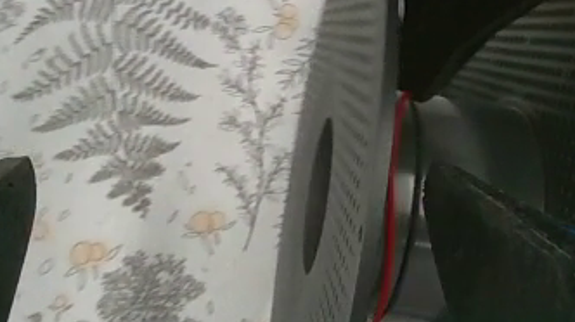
How far is the spool at 563,115 displaced sideways from the gripper fingers, in inches? Roughly is fine.
Just about 4 in right.
